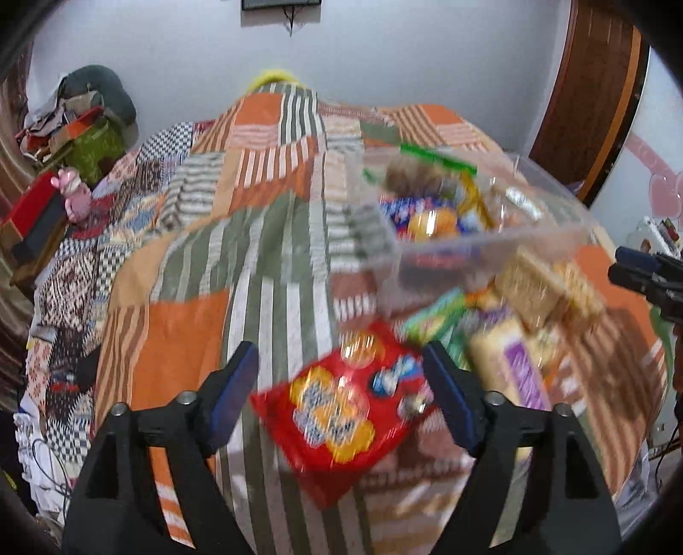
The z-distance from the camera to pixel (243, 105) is 0.555 m.
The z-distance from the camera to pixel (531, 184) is 0.269 m.
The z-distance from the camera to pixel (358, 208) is 0.249 m.
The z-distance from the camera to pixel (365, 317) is 0.216 m.
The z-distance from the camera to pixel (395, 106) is 1.387 m.
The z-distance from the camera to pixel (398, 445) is 0.147 m.
